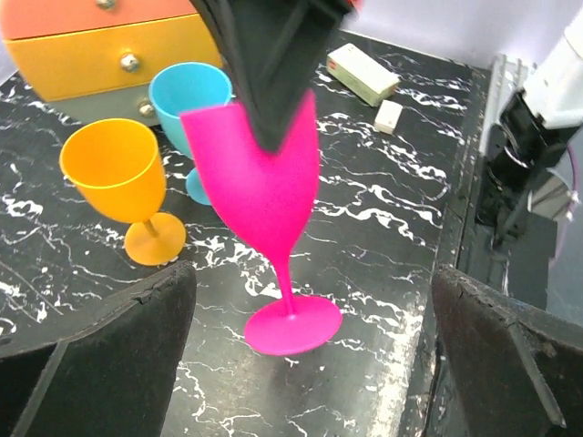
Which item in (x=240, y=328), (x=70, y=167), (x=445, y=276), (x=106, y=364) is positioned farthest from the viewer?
(x=240, y=328)

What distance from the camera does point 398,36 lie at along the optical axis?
0.736 m

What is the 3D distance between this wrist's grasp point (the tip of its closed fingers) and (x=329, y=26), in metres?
0.135

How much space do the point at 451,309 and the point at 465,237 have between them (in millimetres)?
447

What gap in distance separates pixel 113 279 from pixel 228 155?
0.326 meters

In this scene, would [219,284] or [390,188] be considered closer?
[219,284]

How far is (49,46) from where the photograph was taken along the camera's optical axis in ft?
1.449

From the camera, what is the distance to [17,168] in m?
0.560

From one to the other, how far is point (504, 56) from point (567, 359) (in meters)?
0.808

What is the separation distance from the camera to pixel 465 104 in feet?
2.151

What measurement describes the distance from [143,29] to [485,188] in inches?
19.33

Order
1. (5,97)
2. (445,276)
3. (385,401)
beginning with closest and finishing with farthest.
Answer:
1. (445,276)
2. (385,401)
3. (5,97)

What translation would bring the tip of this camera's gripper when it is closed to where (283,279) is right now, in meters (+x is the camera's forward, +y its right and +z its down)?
(0.135, -0.013, 0.025)

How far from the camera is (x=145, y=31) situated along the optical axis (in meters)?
0.460

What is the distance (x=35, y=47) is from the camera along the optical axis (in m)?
0.439

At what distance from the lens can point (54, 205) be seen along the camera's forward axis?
0.532 metres

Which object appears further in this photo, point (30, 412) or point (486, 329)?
point (486, 329)

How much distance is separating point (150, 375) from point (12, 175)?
566mm

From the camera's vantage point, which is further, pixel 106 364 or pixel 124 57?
pixel 124 57

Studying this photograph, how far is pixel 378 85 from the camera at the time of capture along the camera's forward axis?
62.0 centimetres

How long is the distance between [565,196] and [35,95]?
82.2 centimetres

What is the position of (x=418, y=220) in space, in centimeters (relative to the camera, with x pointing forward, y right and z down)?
(53.5, 17.7, 0.3)

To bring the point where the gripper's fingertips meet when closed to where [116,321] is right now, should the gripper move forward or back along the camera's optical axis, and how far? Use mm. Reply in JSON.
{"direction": "back", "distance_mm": 55}

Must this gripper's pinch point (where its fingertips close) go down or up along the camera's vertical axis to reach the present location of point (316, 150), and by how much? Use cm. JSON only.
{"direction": "up", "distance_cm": 6.3}

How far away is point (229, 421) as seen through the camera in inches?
16.01

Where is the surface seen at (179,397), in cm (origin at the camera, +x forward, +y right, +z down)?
(41.7, -11.6, 18.7)

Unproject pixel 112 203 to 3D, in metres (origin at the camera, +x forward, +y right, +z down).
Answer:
(0.371, -0.163, -0.014)
